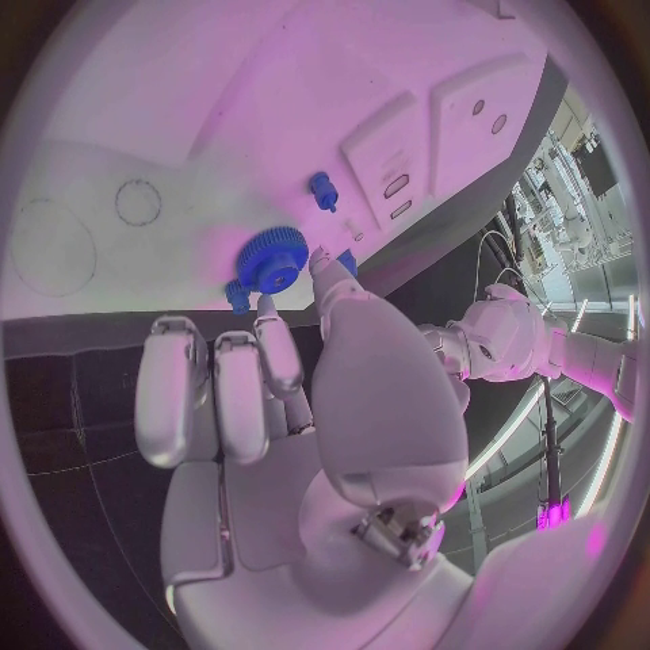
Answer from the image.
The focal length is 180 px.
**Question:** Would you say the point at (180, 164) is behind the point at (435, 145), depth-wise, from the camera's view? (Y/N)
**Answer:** N

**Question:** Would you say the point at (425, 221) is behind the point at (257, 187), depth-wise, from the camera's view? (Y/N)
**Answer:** Y

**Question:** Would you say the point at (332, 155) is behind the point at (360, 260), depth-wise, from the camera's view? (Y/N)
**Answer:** N

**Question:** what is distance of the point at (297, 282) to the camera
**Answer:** Roughly 219 millimetres

